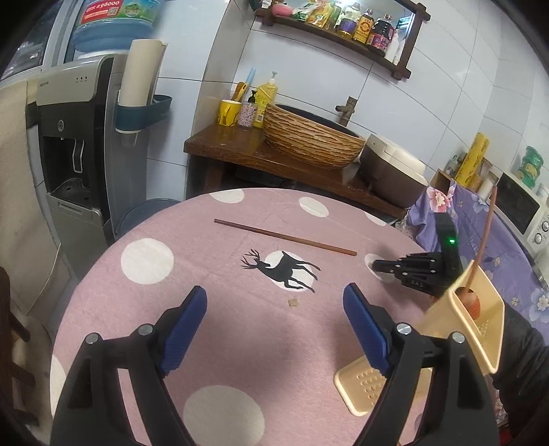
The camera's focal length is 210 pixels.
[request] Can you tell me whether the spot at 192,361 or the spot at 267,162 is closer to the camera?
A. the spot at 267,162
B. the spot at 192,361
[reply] B
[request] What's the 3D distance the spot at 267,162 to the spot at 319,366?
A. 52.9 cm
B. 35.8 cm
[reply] A
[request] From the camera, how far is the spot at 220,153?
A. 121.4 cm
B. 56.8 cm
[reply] B
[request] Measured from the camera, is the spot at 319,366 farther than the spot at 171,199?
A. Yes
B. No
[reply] B
